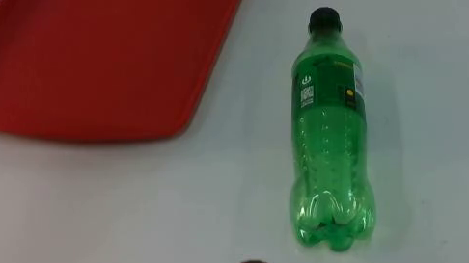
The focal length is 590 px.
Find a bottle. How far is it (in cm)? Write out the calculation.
Location: (328, 153)
Endpoints: (291, 129), (366, 129)
Size in pixels = 366 - 291 = 75 px
True size ≈ 5.8 cm
Depth = focal length · true size / size in pixels = 590 · 5.8 / 75 = 45.6 cm
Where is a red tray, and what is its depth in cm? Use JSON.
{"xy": [105, 37], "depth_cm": 61.0}
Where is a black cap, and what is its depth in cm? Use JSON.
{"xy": [325, 16], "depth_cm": 54.7}
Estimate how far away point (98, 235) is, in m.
0.459
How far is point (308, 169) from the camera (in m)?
0.431
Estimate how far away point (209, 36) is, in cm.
60.0
